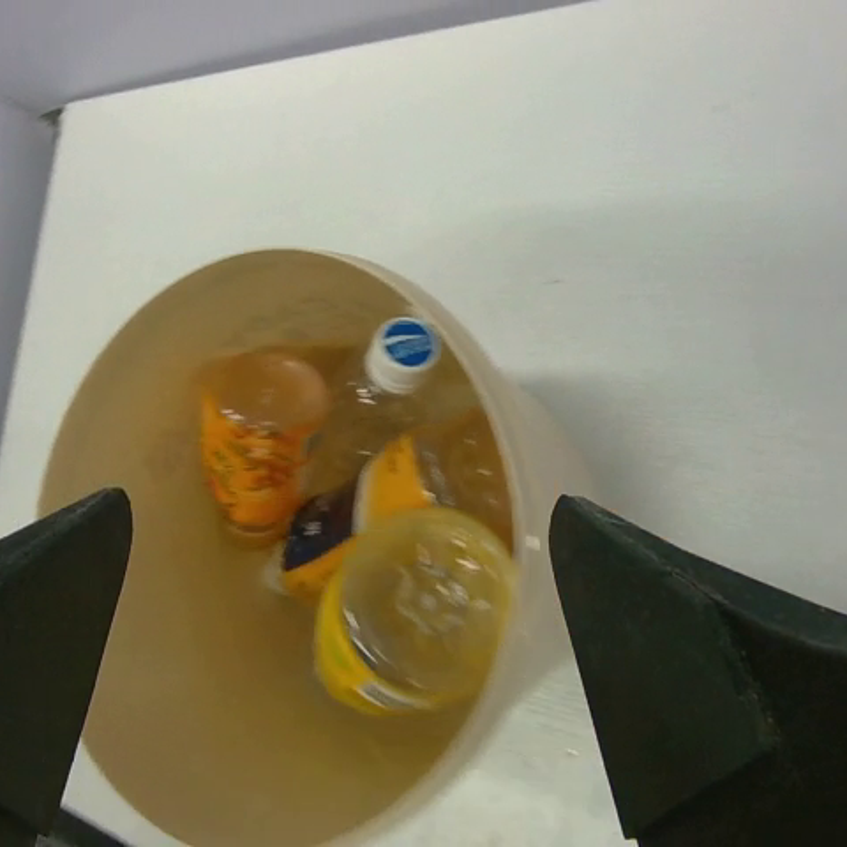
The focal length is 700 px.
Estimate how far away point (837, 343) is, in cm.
38.0
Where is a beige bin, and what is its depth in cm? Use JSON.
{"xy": [212, 727], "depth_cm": 32.4}
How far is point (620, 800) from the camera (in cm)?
11.1
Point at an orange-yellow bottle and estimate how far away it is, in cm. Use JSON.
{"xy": [263, 397], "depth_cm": 33.7}
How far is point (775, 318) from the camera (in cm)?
39.7
